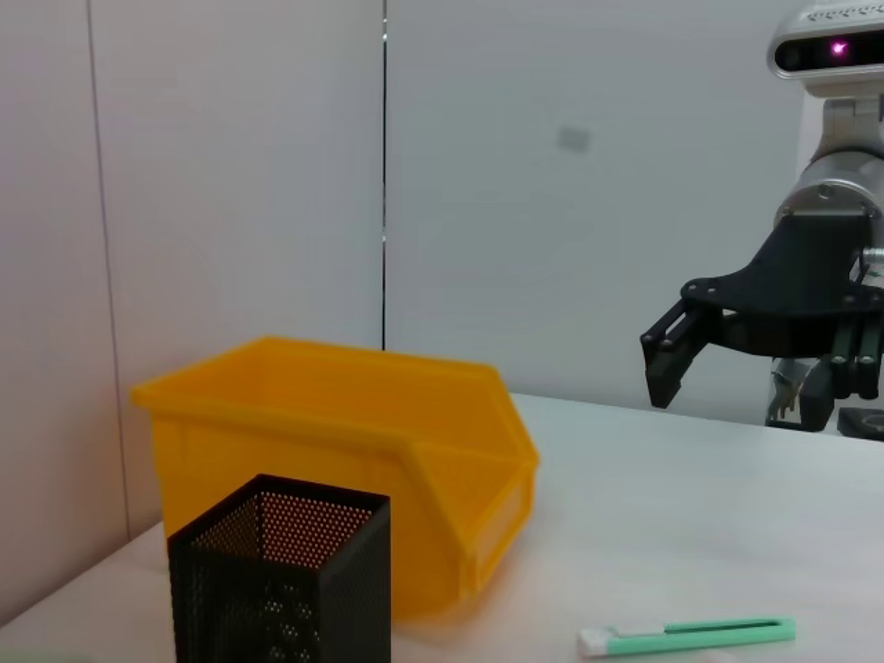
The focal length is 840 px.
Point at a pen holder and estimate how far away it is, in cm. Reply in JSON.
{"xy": [275, 567], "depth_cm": 33.4}
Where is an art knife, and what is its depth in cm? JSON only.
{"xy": [692, 636], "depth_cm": 46.2}
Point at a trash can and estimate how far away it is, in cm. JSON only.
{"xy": [346, 457], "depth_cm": 46.2}
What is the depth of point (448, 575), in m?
0.457
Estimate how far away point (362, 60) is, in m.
0.823
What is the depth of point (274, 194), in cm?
70.2
